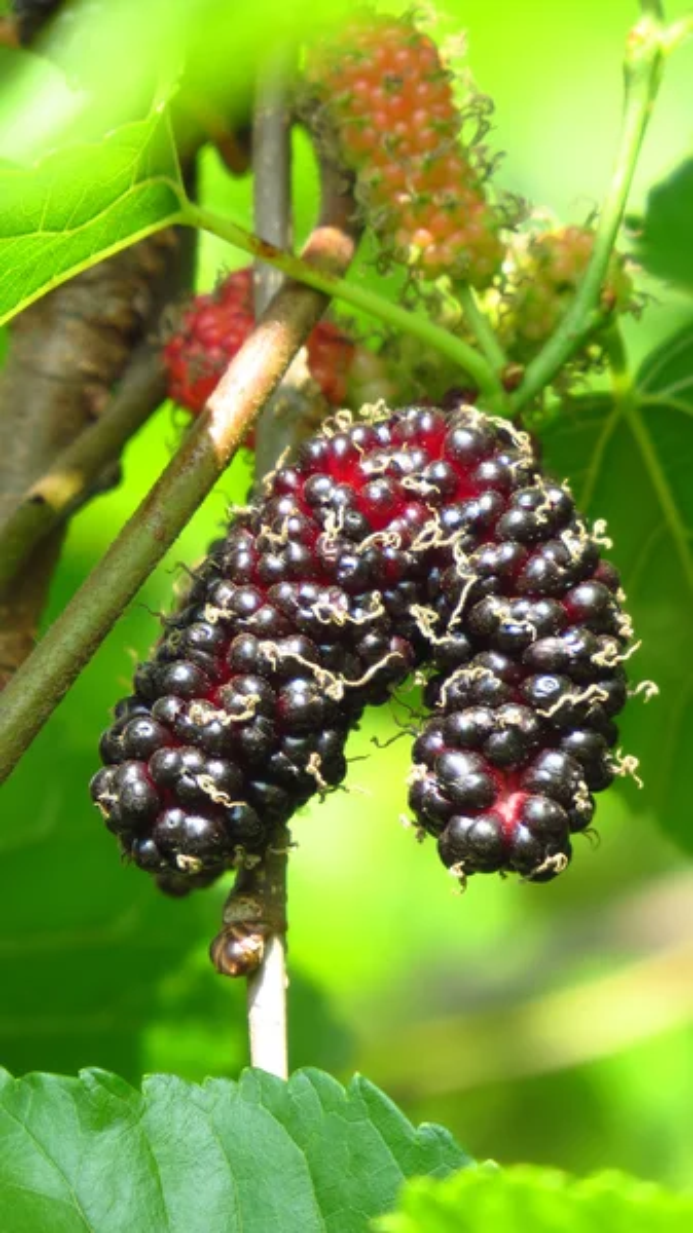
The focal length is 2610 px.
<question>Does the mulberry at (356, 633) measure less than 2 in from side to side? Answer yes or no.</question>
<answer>Yes.</answer>
